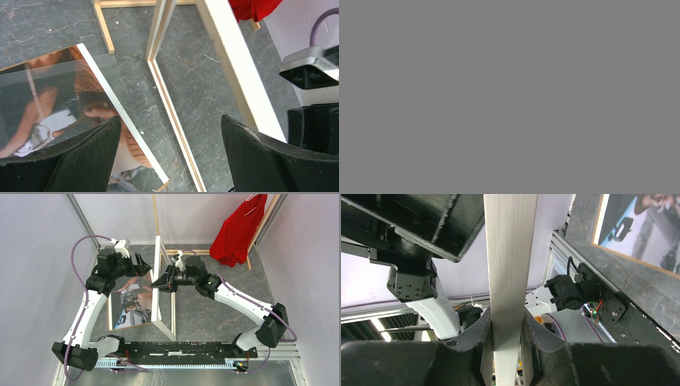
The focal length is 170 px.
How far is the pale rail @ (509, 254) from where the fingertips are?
approx. 0.077 metres

